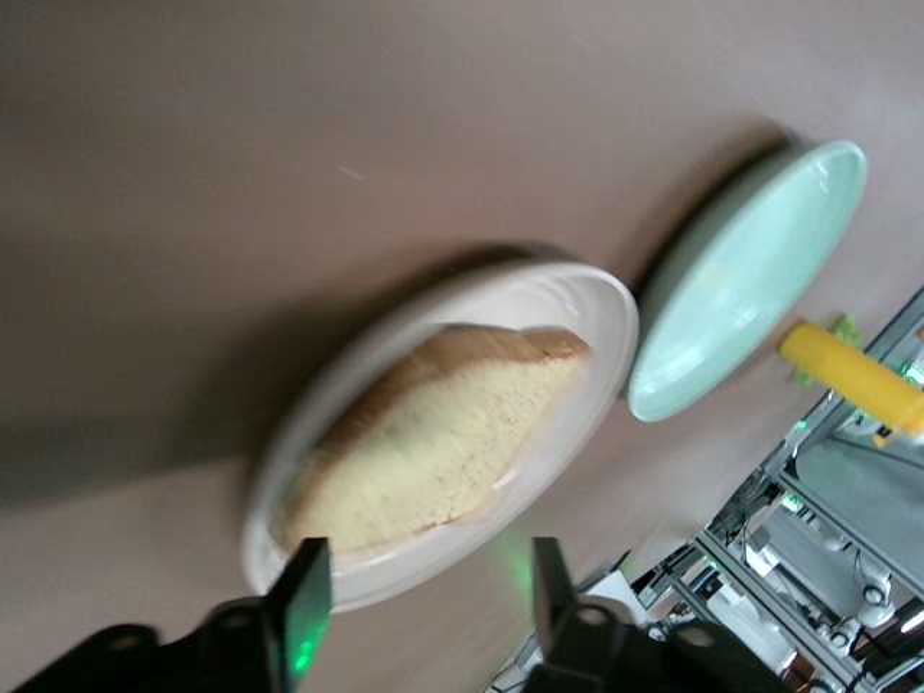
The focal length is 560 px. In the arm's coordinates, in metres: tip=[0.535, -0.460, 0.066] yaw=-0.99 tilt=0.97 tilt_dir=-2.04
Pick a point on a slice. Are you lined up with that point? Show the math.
Slice: pixel (419, 451)
Where the gripper would land, going straight down: (365, 468)
Error right in the image ≈ 0.019 m
Error up in the image ≈ -0.005 m, ignoring height (the point only appears above the landing spot because of the viewpoint)
Image right, in the arm's axes = (cos(yaw), sin(yaw)) = (cos(-0.99), sin(-0.99)) = (0.549, -0.836)
Image up, in the arm's axes = (-sin(yaw), cos(yaw)) = (0.836, 0.549)
Move = error right × image right + error up × image up = 0.019 × (0.549, -0.836) + (-0.005) × (0.836, 0.549) = (0.006, -0.019) m
Target = tip + move = (0.535, -0.460) + (0.006, -0.019) = (0.541, -0.479) m
Distance to move = √(0.006² + (-0.019)²) = 0.01992 m
Lined up (within 0.02 m)? 0.01992 < 0.02, so yes
